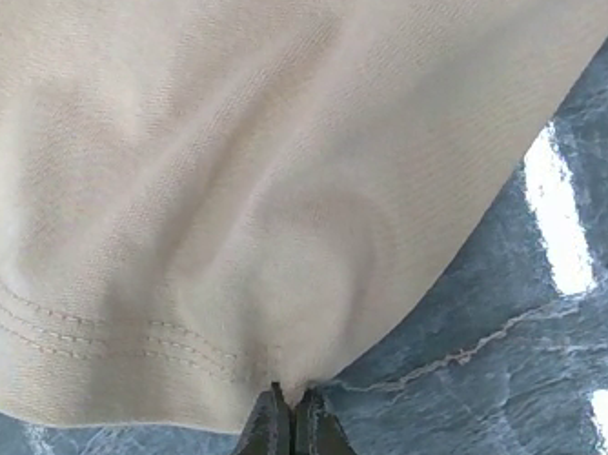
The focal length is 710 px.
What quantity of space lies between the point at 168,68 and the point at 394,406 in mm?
82

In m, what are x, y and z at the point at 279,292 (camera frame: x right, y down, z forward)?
(-0.005, 0.013, 0.142)

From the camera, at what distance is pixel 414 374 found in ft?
0.475

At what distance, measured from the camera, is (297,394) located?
0.146 meters

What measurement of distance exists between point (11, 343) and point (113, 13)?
7.1cm

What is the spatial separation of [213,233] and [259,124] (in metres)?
0.024

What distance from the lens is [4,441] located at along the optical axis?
164 millimetres

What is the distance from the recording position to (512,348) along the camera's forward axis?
0.141 meters

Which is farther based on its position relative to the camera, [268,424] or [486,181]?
[486,181]

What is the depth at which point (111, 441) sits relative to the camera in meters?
0.159

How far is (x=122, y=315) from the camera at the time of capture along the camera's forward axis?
0.149m

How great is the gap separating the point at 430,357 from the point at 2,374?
0.092 meters

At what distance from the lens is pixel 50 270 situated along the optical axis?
0.148m

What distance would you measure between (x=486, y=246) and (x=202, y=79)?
0.209 feet

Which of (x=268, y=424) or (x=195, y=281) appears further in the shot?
(x=195, y=281)

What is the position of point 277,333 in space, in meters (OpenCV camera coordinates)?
(-0.005, 0.022, 0.145)

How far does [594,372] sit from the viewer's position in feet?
0.455

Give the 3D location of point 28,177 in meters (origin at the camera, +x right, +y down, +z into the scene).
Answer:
(-0.057, -0.010, 0.148)

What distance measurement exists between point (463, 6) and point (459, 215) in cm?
3.8

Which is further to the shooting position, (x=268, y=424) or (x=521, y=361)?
(x=521, y=361)

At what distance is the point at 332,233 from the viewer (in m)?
0.139
